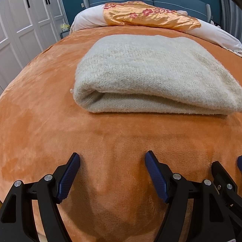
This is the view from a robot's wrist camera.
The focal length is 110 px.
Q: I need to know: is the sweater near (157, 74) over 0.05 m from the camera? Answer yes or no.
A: Yes.
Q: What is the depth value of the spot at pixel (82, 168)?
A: 0.11 m.
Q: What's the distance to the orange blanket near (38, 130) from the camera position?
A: 0.14 m.
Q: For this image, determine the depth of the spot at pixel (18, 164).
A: 0.11 m.
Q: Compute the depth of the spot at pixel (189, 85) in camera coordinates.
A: 0.10 m.
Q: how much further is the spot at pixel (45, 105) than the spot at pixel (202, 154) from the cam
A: 0.06 m.
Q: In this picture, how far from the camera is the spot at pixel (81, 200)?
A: 0.09 m.
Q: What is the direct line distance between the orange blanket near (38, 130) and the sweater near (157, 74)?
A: 0.17 m.
